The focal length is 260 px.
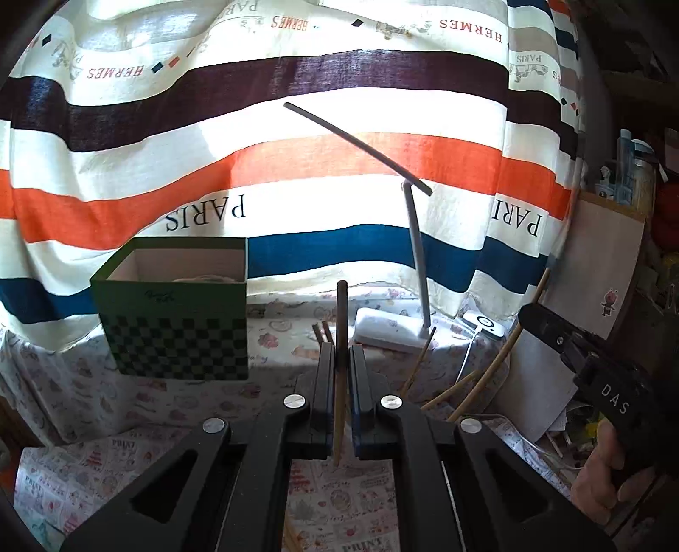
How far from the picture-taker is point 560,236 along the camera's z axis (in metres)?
0.353

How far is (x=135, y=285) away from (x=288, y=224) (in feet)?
0.766

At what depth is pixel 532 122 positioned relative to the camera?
261 mm

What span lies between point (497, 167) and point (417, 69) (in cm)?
17.1

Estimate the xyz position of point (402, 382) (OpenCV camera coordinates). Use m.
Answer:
(0.112, 0.170, 0.418)

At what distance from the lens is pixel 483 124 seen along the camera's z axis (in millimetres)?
245

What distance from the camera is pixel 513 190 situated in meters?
0.328

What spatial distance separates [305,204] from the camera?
0.362 meters

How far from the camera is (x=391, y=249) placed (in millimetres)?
411

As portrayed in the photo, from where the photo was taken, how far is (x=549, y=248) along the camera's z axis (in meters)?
0.374

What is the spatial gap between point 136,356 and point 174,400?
0.106 meters

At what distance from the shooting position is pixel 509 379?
1.528 feet

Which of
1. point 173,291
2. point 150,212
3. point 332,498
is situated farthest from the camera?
point 332,498

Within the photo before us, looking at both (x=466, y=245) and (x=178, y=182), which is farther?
(x=466, y=245)

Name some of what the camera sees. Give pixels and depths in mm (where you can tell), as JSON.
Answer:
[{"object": "thin wooden chopstick", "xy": [341, 339], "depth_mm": 120}, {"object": "counter", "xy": [63, 471]}, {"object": "big striped curtain", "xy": [297, 157], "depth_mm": 335}]

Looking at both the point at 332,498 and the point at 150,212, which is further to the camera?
the point at 332,498

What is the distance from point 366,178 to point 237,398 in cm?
35.9

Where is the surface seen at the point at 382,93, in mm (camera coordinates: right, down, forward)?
(59, -255, 279)
